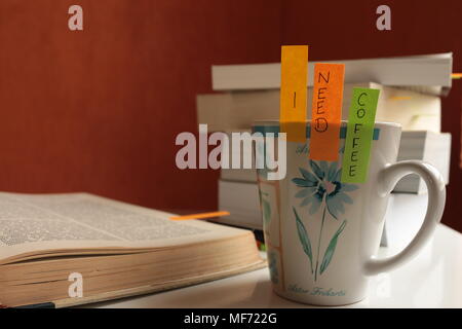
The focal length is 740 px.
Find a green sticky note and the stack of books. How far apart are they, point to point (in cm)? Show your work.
Green sticky note: pixel (359, 135), depth: about 38.7 cm
Stack of books: pixel (394, 105), depth: about 57.9 cm
Gap across the image: about 6.8 cm
Depth gap = 57.9 - 38.7 = 19.2 cm
Distance = sqrt(gap across the image^2 + depth gap^2) = sqrt(6.8^2 + 19.2^2) = 20.4 cm
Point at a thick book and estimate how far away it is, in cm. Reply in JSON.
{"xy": [268, 107], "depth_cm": 60.3}
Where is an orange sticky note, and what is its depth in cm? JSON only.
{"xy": [326, 111], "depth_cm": 39.0}
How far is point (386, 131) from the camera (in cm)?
39.5
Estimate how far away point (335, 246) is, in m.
0.397
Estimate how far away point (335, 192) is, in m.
0.393
